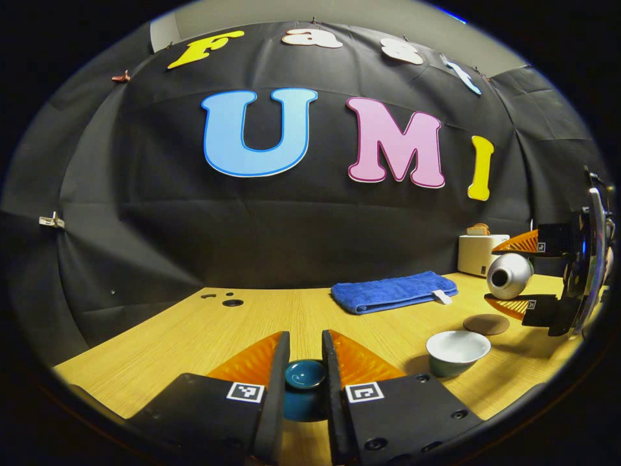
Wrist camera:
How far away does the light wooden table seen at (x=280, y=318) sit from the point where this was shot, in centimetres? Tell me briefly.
The distance from the camera to the light wooden table seen at (x=280, y=318) is 40.3 centimetres.

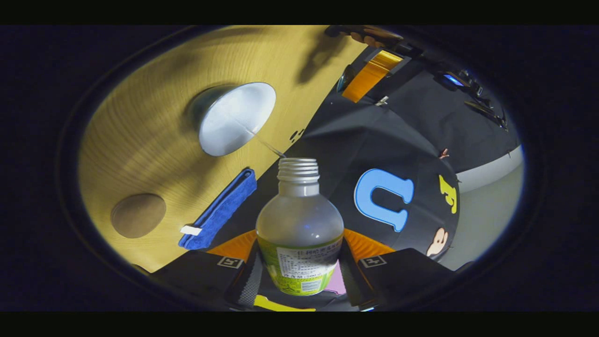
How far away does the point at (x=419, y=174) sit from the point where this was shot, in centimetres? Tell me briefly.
The distance from the camera to the point at (x=419, y=174) is 49.1 centimetres.

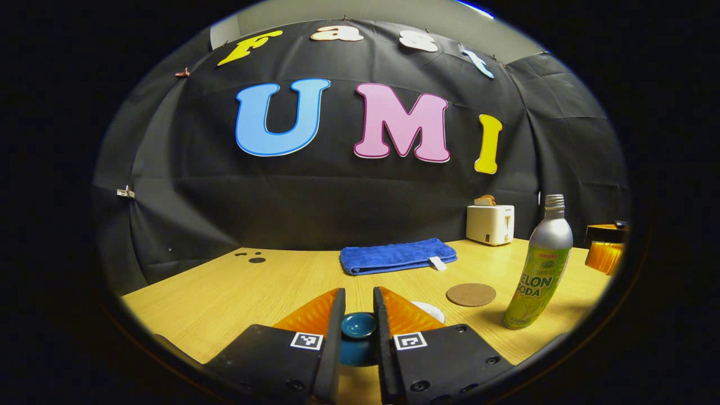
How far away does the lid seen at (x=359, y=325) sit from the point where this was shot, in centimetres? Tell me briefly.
The distance from the camera to the lid seen at (x=359, y=325) is 9.7 centimetres.

